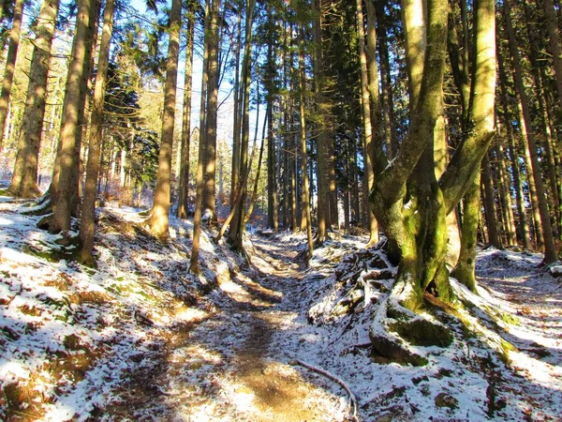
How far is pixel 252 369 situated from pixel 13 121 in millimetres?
43953

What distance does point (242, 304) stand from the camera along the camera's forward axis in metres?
9.14

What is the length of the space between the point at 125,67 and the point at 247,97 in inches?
219

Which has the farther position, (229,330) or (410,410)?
(229,330)

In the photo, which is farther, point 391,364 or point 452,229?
point 452,229

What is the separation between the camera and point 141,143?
23.5 meters

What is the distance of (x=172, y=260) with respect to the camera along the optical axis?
9.38 metres

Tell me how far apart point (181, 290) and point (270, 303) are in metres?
2.62

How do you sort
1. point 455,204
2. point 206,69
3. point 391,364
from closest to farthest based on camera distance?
point 391,364 < point 455,204 < point 206,69

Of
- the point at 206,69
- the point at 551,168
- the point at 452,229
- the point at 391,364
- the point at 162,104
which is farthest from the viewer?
the point at 551,168

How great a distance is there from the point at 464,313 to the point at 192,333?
498cm

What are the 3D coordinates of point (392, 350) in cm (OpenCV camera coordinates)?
(155, 193, 451)

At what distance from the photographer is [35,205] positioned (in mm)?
7645

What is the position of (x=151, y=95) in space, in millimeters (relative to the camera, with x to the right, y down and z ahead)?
(-5336, -4758, 13375)

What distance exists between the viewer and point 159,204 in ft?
34.3

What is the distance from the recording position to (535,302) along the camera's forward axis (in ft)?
27.5

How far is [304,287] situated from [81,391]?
7445mm

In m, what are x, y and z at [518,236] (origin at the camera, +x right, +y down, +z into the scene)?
(22.07, 2.39, 30.22)

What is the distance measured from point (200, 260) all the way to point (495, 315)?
26.8 ft

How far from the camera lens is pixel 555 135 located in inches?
745

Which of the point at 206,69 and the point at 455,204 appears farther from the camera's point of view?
the point at 206,69

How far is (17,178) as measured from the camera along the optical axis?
33.2ft

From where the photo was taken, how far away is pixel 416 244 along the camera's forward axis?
561cm
